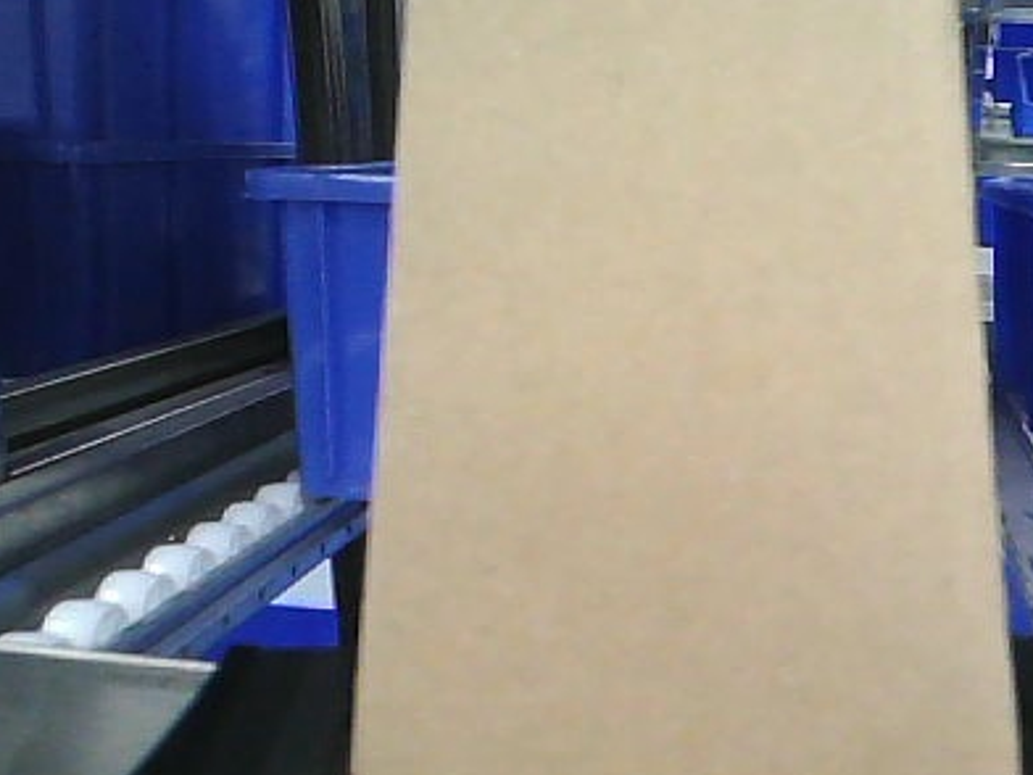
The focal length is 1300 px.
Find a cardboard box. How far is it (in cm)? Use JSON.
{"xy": [681, 444], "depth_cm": 9.2}
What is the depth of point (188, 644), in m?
0.56
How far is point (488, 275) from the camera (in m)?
0.09
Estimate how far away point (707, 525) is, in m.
0.09
